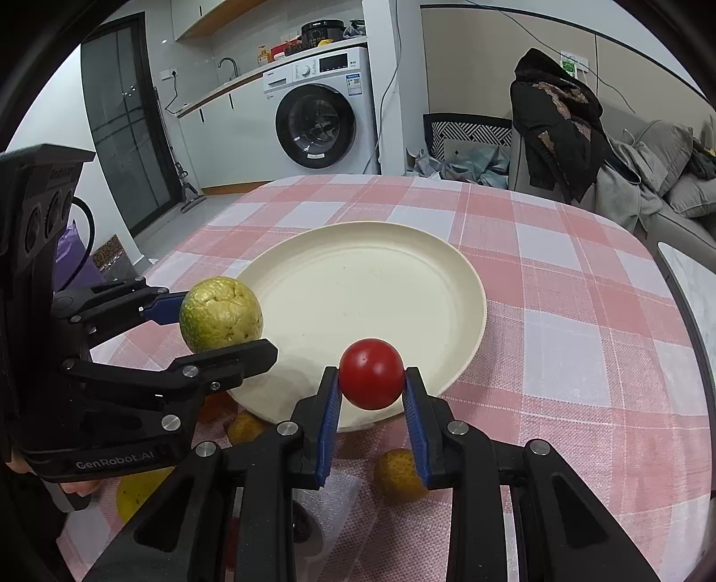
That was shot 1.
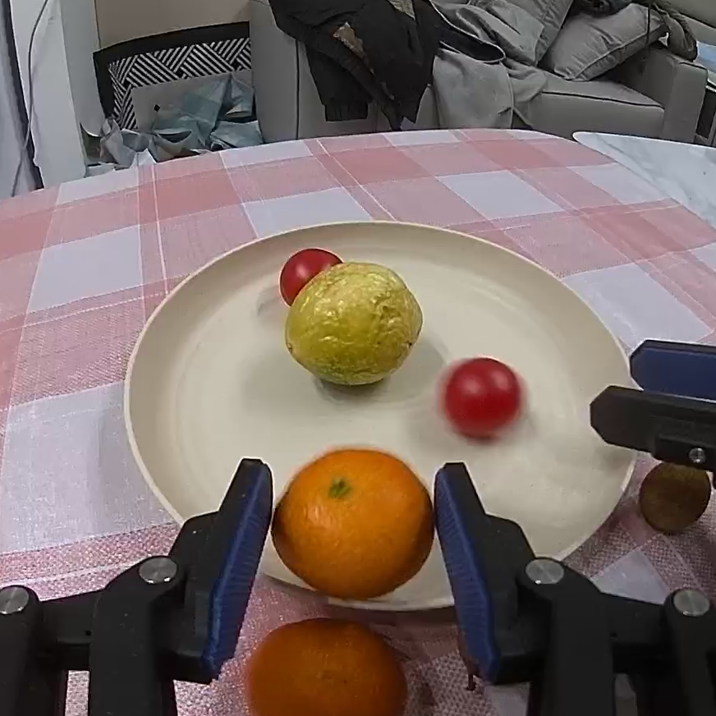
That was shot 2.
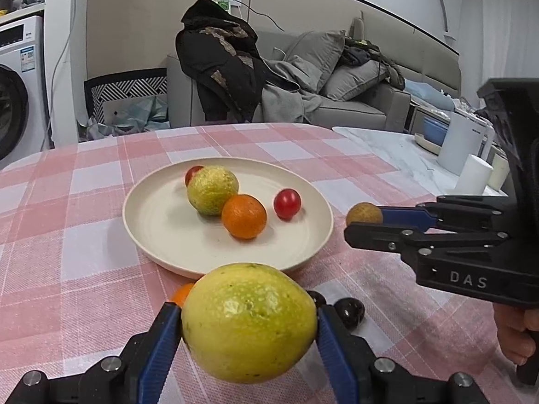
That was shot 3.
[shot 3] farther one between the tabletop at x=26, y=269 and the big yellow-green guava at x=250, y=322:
tabletop
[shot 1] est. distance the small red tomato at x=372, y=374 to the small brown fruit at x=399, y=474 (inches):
2
